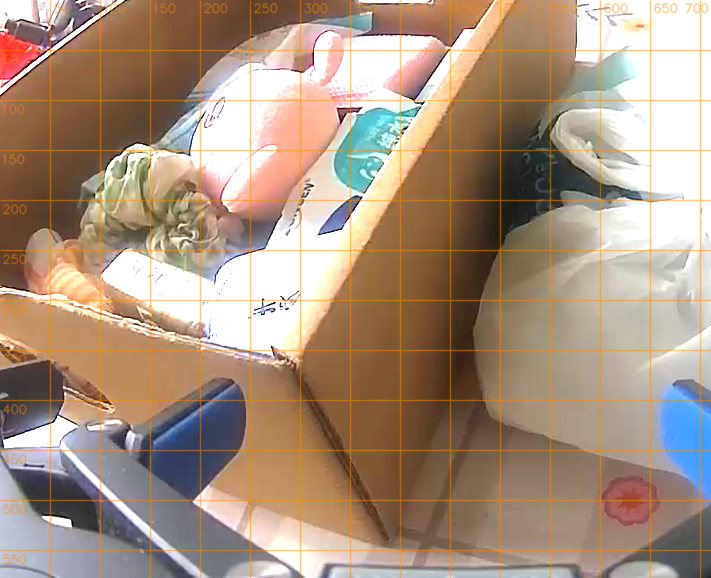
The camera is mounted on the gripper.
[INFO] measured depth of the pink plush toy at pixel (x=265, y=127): 338 mm
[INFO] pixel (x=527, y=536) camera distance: 220 mm
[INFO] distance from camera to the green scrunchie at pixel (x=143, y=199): 337 mm
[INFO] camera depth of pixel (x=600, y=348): 204 mm
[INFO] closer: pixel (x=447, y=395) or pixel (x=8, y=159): pixel (x=447, y=395)
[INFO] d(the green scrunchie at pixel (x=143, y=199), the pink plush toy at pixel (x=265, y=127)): 77 mm
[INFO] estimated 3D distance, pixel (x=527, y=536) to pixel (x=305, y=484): 82 mm
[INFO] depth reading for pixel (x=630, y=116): 241 mm
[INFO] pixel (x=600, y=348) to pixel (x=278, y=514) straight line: 139 mm
